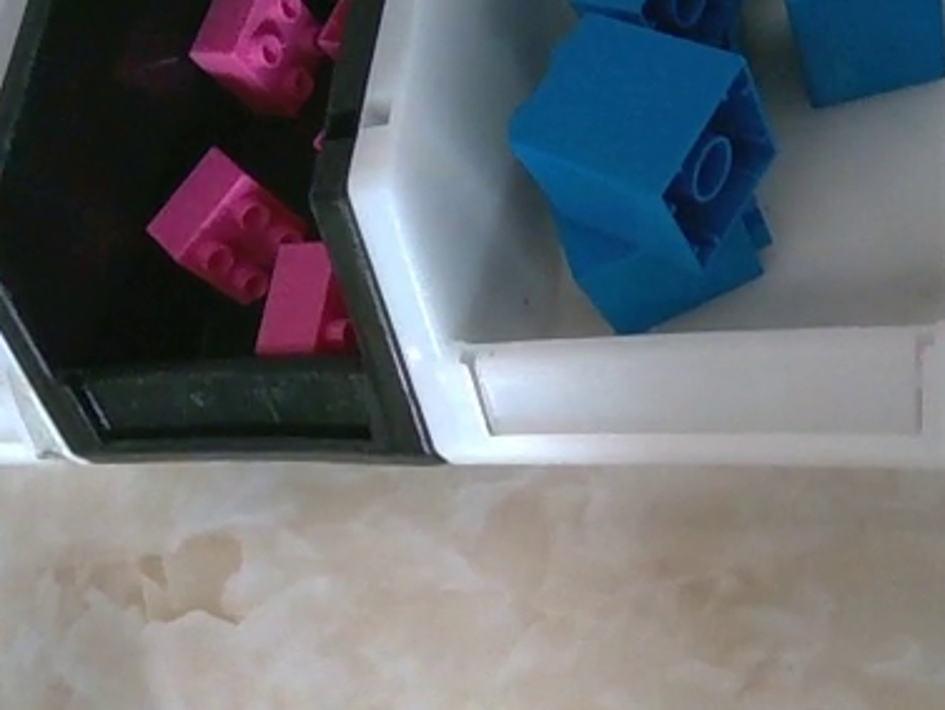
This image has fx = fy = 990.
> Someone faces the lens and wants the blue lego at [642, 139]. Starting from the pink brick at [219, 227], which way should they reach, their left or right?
left
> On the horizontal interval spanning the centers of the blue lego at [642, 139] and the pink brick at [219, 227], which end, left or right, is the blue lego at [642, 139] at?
right
